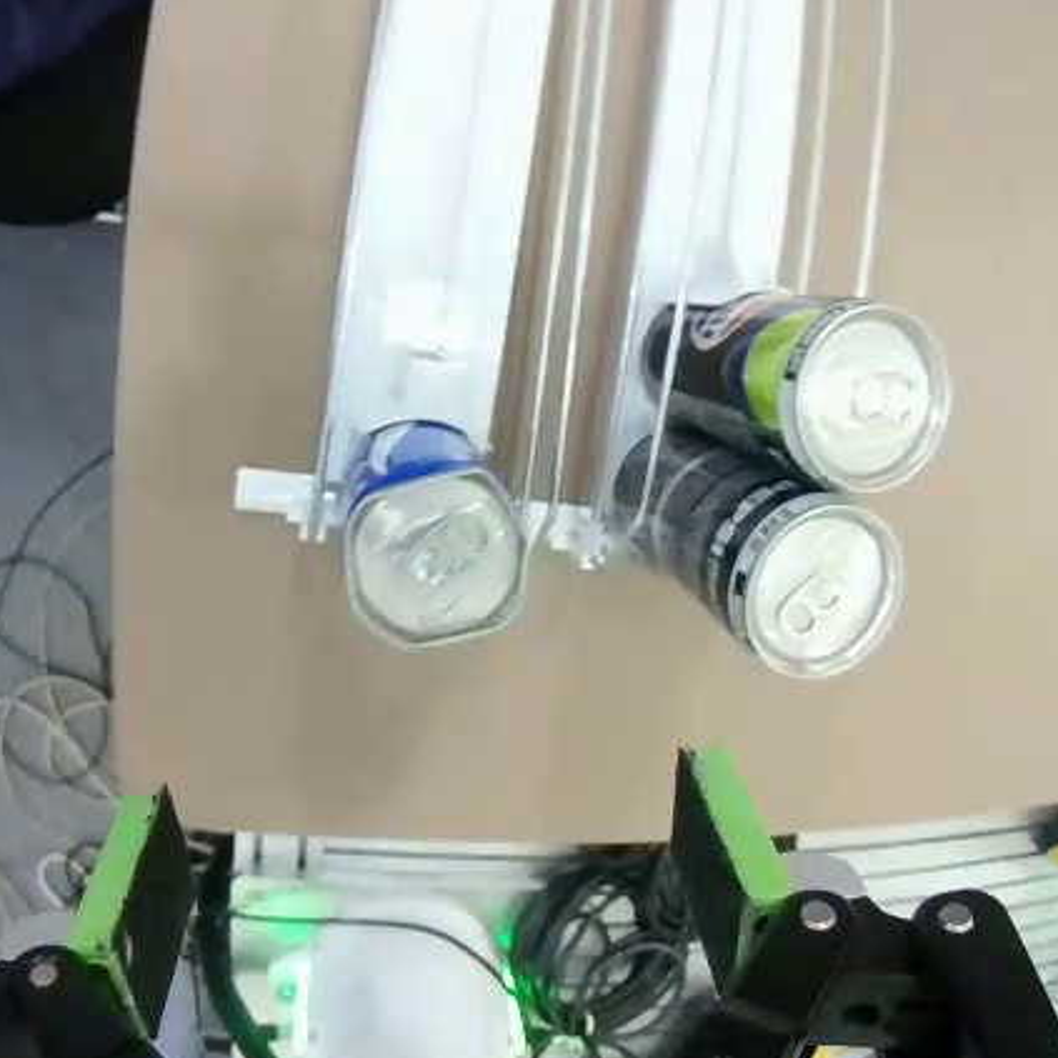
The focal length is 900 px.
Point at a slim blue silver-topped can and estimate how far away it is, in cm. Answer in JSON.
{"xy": [436, 551], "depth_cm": 24.1}
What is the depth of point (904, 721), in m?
0.43
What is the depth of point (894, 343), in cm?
23.2
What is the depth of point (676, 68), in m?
0.34
